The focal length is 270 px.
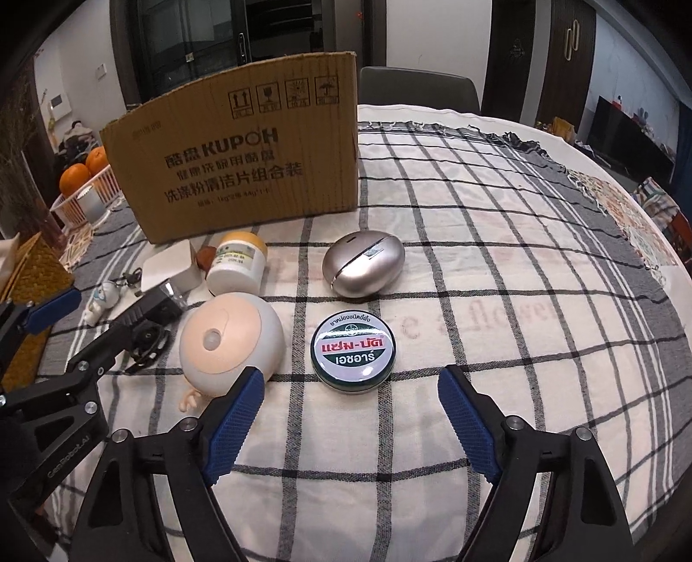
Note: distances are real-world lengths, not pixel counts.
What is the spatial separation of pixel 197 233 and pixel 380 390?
227mm

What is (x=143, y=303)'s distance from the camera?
0.157 meters

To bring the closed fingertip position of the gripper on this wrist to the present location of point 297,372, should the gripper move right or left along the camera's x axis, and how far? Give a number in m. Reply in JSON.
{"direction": "left", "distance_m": 0.033}

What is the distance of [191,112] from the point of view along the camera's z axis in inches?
5.42

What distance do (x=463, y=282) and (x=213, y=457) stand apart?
19.3 cm

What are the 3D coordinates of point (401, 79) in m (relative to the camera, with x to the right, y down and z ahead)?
(0.141, -0.602, 0.543)

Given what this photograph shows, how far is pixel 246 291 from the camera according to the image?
0.564 feet

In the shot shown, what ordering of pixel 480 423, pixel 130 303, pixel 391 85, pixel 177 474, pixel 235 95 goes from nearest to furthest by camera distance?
pixel 177 474, pixel 480 423, pixel 235 95, pixel 130 303, pixel 391 85

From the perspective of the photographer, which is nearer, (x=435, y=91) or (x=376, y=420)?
(x=376, y=420)

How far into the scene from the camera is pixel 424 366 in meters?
0.155

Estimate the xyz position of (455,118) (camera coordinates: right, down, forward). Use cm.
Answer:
(25.5, -43.4, 50.0)

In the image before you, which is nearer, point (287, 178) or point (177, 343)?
point (177, 343)

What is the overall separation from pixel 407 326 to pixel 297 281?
8.7 cm

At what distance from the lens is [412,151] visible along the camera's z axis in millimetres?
343

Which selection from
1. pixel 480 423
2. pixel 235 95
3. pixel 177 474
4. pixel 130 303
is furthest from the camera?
pixel 130 303

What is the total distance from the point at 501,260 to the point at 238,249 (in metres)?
0.213

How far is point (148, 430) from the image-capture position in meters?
0.125

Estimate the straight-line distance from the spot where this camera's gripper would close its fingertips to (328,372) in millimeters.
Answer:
15

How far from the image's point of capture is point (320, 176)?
0.684ft

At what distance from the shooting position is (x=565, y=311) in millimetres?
173

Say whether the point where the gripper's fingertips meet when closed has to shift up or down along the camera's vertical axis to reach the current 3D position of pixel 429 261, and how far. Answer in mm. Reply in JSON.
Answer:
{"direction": "up", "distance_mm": 65}

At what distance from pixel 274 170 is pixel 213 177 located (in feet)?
0.180

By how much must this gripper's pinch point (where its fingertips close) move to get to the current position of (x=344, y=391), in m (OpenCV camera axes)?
(-0.004, 0.014, 0.010)

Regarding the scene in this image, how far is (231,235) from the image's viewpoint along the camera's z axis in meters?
0.176

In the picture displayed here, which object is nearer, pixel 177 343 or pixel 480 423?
pixel 480 423

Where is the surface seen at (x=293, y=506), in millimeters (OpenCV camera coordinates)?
(-30, 110, 107)

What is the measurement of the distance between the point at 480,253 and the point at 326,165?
0.151 m
